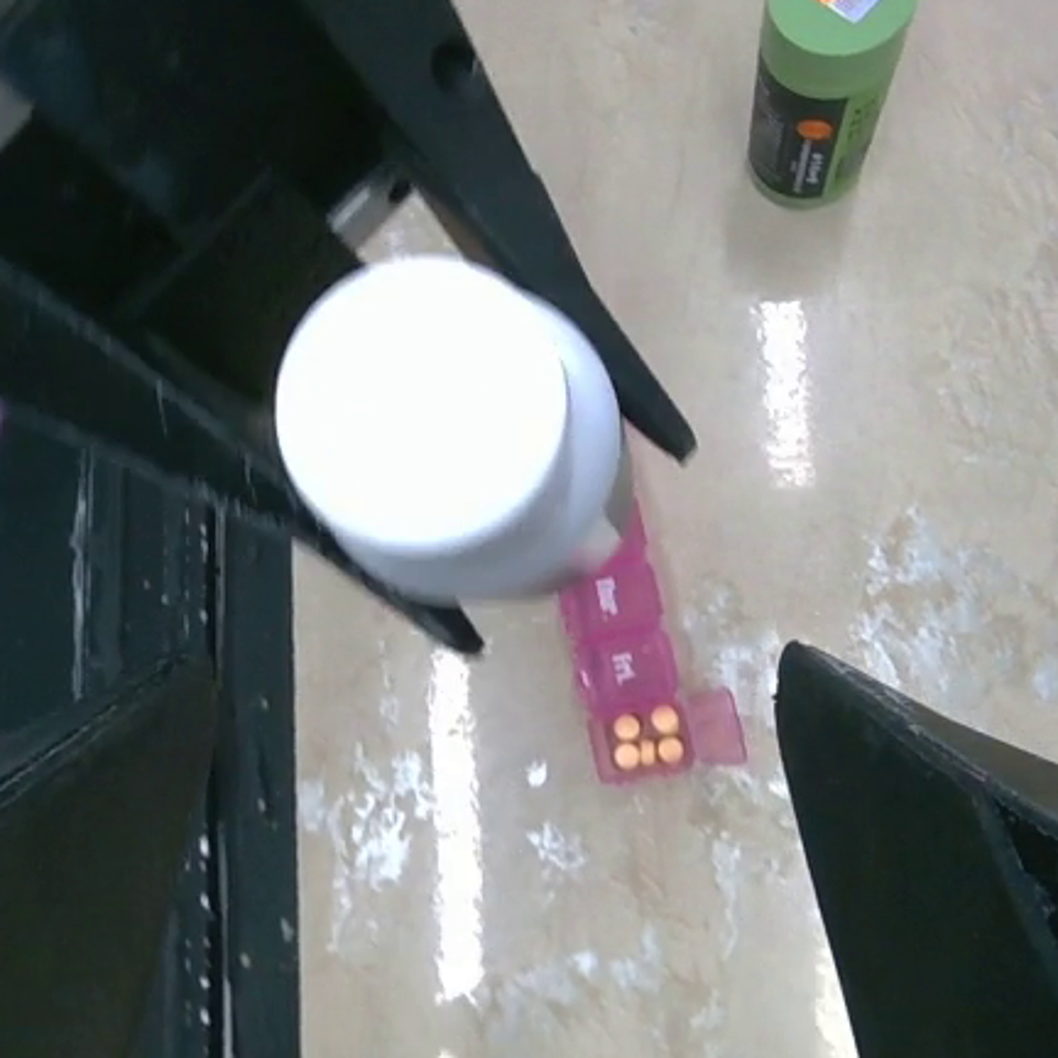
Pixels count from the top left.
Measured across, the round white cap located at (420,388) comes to 3.9 centimeters.
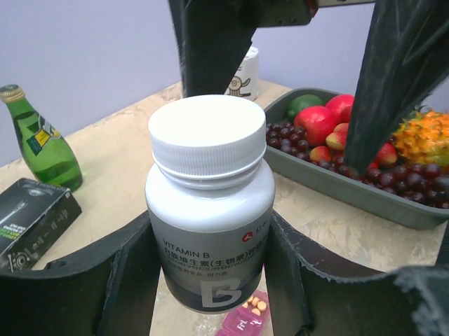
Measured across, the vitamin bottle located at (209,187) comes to 4.4 centimeters.
